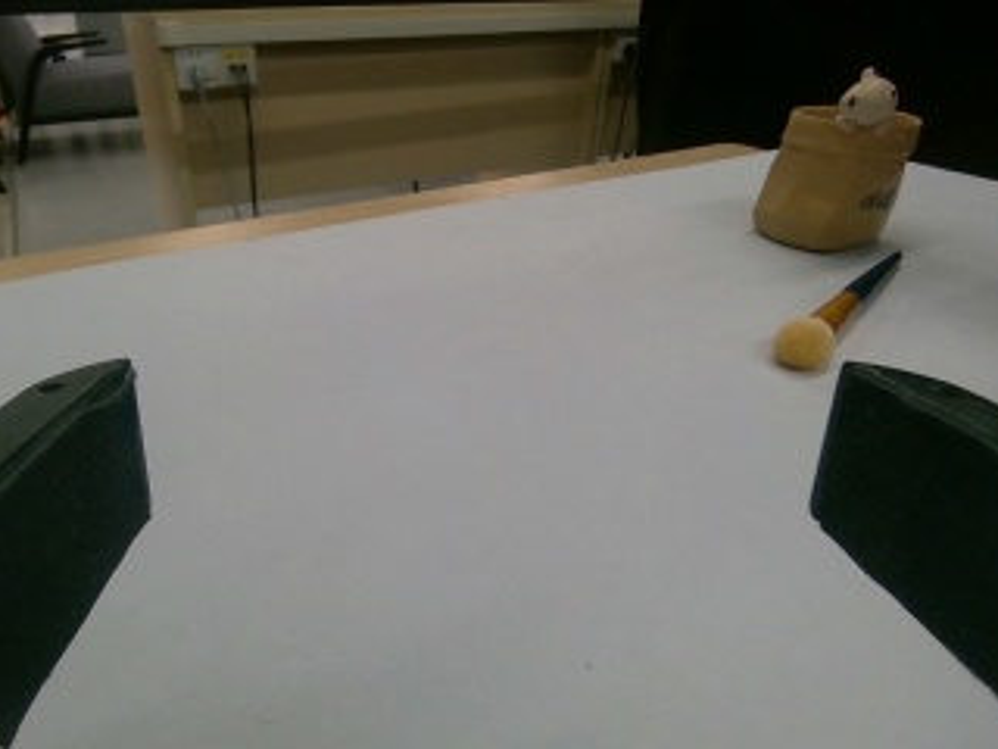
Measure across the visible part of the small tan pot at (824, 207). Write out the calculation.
Real size ≈ 7.1 cm
Opposite edges: (778, 153), (892, 195)
Apparent size = √((892 - 778)² + (195 - 153)²) = 121 px
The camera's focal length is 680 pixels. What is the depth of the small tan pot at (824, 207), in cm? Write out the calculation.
Distance = focal length × real size / apparent size = 680 × 7.1 / 121 = 39.9 cm
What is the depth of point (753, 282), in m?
0.395
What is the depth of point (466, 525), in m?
0.225
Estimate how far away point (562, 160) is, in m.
1.927
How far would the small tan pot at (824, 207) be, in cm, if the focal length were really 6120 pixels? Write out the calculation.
Distance = focal length × real size / apparent size = 6120 × 7.1 / 121 = 359.1 cm
